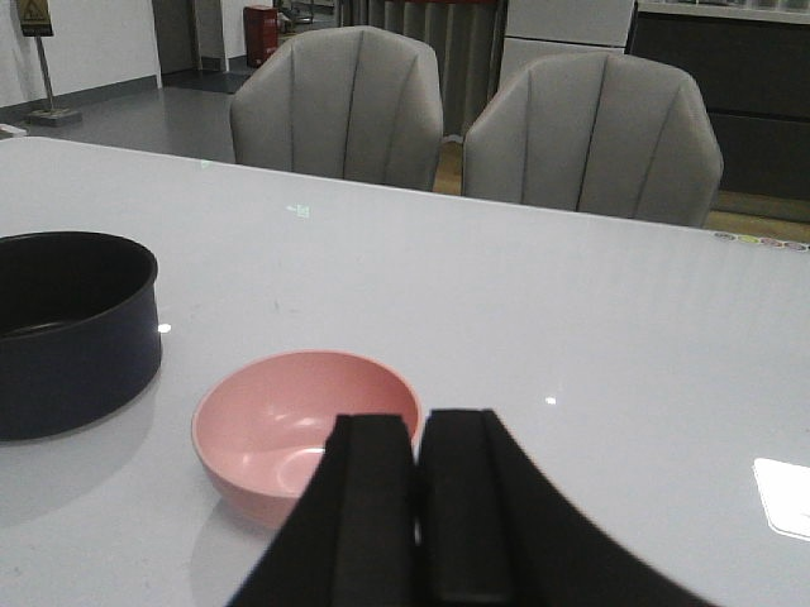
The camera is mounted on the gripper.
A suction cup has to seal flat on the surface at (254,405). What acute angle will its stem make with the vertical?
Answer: ~63°
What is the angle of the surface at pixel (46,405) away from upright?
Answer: ~6°
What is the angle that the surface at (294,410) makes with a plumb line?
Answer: ~35°
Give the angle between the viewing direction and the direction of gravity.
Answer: ~61°
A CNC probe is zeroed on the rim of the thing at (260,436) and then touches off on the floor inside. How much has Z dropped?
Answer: ~49mm
